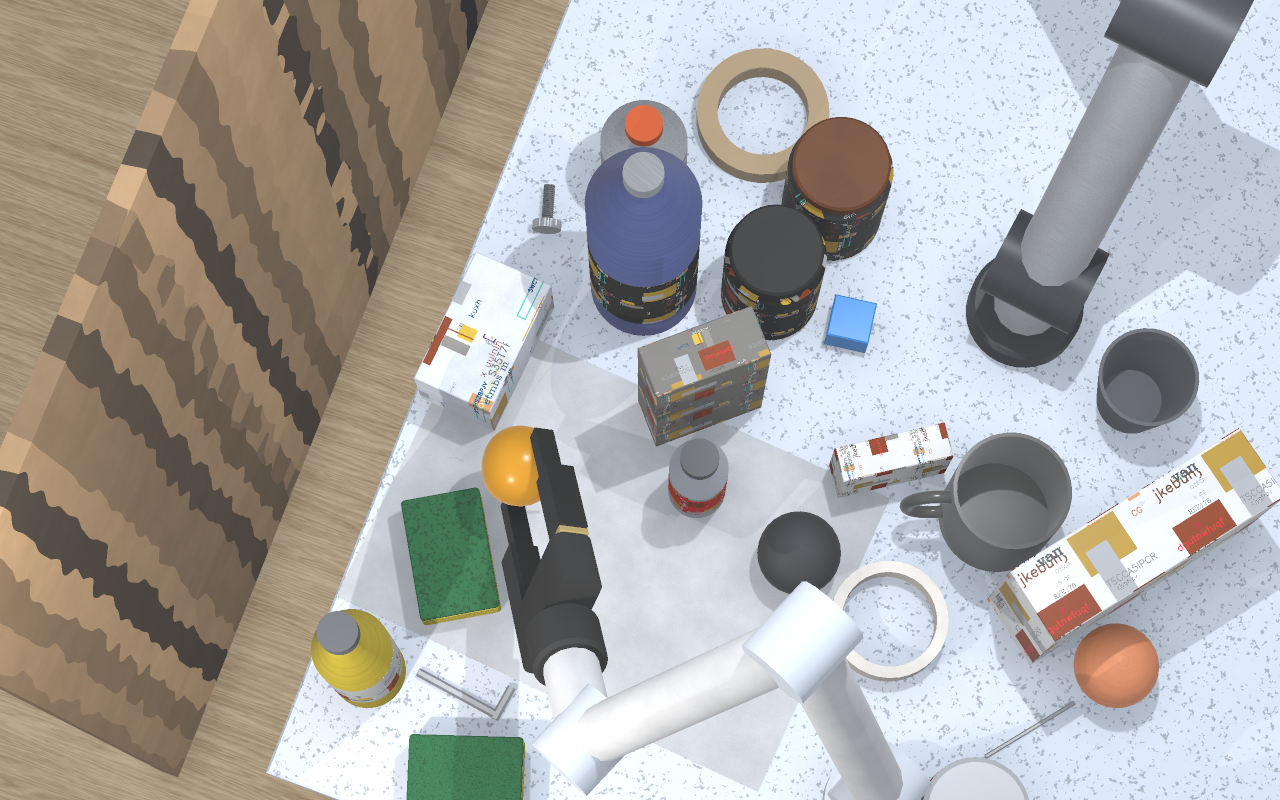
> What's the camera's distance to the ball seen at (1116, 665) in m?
approximately 2.14 metres
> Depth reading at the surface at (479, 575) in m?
approximately 2.19 metres
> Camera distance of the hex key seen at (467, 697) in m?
approximately 2.20 metres
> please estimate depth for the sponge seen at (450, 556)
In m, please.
approximately 2.20 metres
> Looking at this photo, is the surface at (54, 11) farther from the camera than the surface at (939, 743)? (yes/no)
yes
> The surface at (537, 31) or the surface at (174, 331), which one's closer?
the surface at (174, 331)
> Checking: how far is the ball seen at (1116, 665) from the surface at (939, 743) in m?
approximately 0.16 metres
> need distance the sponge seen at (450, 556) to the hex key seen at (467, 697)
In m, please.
approximately 0.11 metres
